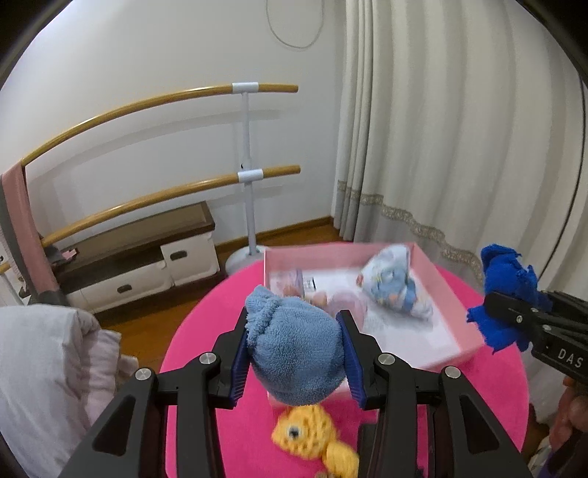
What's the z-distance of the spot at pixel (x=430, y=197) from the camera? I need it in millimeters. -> It's 1046 millimeters away.
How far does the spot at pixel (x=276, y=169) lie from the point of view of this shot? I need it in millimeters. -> Its depth is about 1156 millimeters.
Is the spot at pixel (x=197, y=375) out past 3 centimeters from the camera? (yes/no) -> yes
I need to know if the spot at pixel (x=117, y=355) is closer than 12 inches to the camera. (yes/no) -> no
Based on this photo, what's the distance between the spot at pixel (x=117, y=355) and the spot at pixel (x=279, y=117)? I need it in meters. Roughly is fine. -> Somewhere around 1.51 meters.
